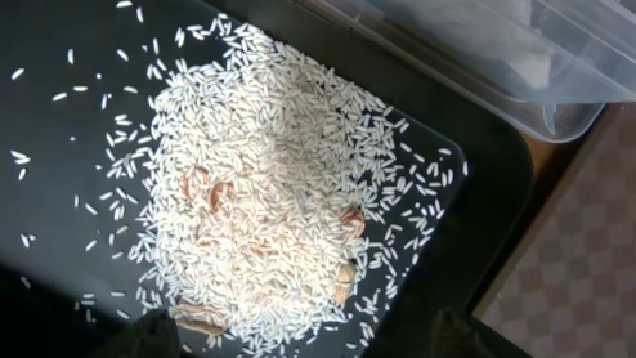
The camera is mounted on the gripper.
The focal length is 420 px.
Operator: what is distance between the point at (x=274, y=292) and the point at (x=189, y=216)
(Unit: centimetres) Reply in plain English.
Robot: From the point at (x=274, y=292) to the point at (x=189, y=216) it is 5.5 cm.
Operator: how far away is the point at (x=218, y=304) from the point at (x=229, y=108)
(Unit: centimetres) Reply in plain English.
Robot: The distance of the point at (x=229, y=108) from the point at (x=218, y=304) is about 9.5 cm.
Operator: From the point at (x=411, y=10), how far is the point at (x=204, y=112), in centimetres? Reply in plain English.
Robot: Straight-line distance, the point at (x=411, y=10) to the point at (x=204, y=112): 10.2 cm.
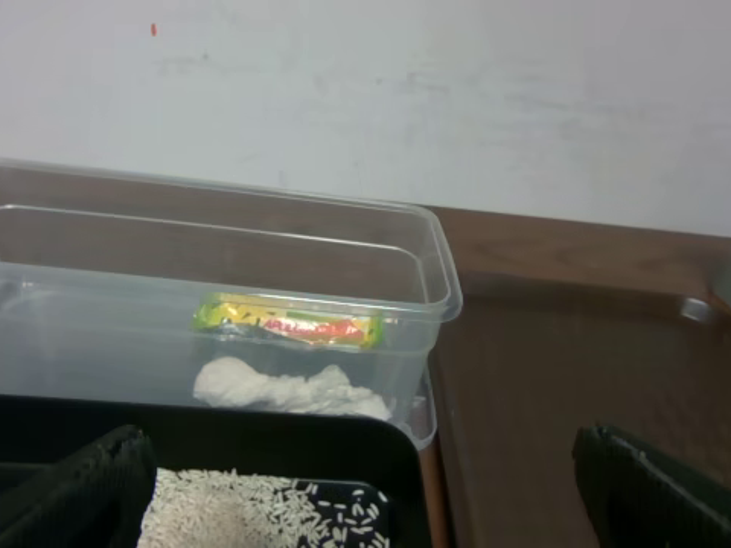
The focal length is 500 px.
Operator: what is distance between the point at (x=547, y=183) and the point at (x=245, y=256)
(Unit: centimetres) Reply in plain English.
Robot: From the point at (x=547, y=183) to the point at (x=245, y=256) it is 40.6 cm.
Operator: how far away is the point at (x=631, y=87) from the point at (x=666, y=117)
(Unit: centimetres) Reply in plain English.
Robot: The distance of the point at (x=666, y=117) from the point at (x=631, y=87) is about 6.2 cm.
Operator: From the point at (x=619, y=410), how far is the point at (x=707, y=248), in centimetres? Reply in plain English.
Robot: Straight-line distance, the point at (x=619, y=410) to the point at (x=707, y=248): 38.6 cm.
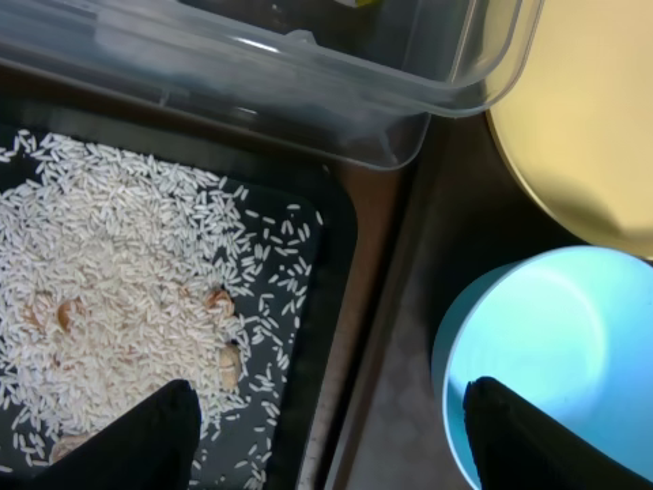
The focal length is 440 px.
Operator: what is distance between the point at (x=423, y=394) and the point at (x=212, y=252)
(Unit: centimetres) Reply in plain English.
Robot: From the point at (x=423, y=394) to the point at (x=212, y=252) it is 12.5 cm.
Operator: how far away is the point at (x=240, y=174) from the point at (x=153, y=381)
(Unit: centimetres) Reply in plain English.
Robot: The distance of the point at (x=153, y=381) from the point at (x=240, y=174) is about 10.3 cm.
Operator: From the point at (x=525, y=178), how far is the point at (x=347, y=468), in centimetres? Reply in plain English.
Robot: Straight-line distance, the point at (x=525, y=178) to the point at (x=347, y=468): 16.9 cm.
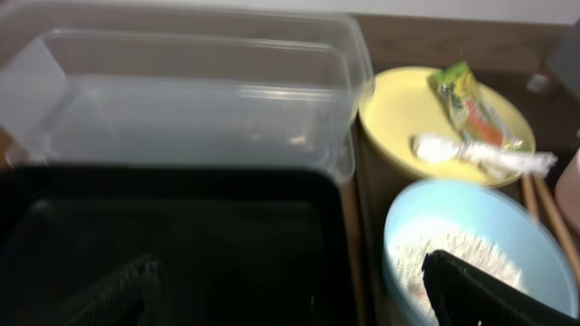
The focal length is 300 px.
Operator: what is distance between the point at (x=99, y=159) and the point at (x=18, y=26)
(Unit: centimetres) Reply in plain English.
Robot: From the point at (x=99, y=159) to the point at (x=18, y=26) it is 13.9 cm.
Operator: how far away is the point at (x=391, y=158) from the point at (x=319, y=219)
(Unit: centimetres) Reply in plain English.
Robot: The distance of the point at (x=319, y=219) from the point at (x=391, y=158) is about 10.1 cm.
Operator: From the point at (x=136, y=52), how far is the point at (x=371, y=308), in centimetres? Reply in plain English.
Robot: Straight-line distance, the point at (x=136, y=52) to the point at (x=371, y=308): 33.7 cm.
